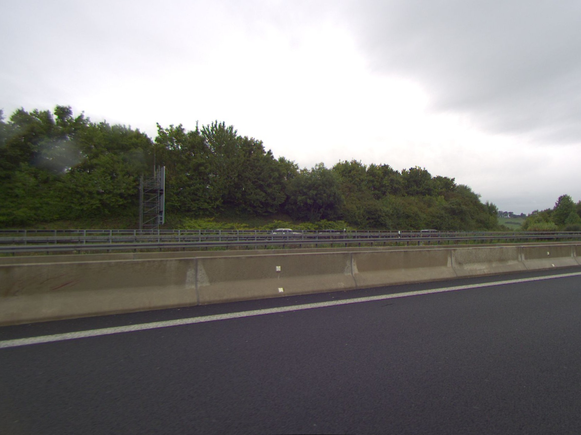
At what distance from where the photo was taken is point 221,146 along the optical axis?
45536 millimetres

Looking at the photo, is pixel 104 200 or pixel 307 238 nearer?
pixel 307 238

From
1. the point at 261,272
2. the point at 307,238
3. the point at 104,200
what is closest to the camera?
the point at 261,272

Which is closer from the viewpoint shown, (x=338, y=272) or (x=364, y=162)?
(x=338, y=272)

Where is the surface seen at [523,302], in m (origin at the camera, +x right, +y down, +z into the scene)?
(4.39, 1.54, 6.47)

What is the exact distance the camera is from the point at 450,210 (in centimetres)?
6400

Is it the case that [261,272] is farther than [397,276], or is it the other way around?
[397,276]

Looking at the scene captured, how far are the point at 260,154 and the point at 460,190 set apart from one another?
47918 mm

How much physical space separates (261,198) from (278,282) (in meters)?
40.5

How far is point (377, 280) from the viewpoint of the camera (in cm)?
836

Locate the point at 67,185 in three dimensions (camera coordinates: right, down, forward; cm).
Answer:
(-2356, -330, 3963)

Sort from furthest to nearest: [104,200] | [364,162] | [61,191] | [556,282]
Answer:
[364,162], [104,200], [61,191], [556,282]

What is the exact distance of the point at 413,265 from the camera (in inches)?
361

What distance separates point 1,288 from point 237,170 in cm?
4345

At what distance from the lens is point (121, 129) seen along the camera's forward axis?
144 ft

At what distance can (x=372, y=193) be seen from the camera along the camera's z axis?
64.1 meters

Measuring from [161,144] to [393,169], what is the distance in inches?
1685

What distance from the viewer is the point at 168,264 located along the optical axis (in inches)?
252

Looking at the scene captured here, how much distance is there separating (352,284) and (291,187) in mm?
42322

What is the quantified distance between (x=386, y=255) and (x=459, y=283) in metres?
1.87

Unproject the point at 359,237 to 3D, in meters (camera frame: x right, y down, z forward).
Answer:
(5.46, 1.52, 27.76)

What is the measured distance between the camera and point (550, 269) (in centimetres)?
1132

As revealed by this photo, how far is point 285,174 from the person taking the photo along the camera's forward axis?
5985 centimetres
